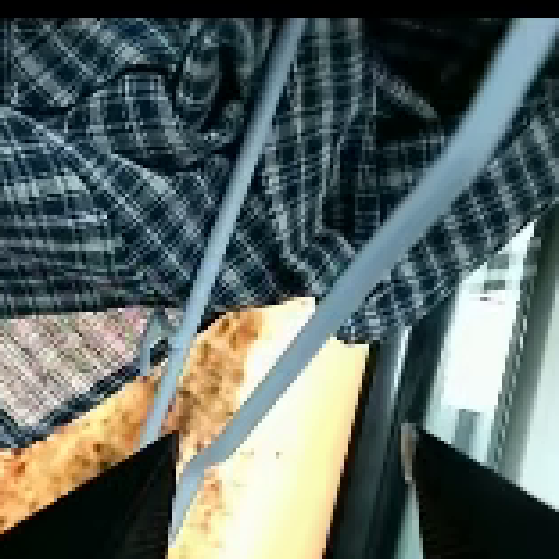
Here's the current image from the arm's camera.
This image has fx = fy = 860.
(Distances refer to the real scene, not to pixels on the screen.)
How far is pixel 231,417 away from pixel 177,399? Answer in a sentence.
The distance separating pixel 231,417 and pixel 177,399 is roughly 0.021 m.
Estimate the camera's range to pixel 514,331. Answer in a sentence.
The camera is separated from pixel 514,331 by 0.360 m.
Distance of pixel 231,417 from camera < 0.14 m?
no
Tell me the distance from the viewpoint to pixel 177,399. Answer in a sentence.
The distance between the camera and pixel 177,399 comes out to 0.303 m.
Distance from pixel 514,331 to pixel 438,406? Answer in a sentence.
The distance from pixel 438,406 to pixel 514,331 is 0.045 m.
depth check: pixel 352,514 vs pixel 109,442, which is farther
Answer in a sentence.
For pixel 352,514 versus pixel 109,442, the deeper object is pixel 109,442.
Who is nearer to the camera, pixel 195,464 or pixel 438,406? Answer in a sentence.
Between pixel 438,406 and pixel 195,464, the nearer to the camera turns out to be pixel 195,464.
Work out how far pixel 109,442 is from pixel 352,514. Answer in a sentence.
The distance separating pixel 109,442 and pixel 352,514 is roughly 0.179 m.
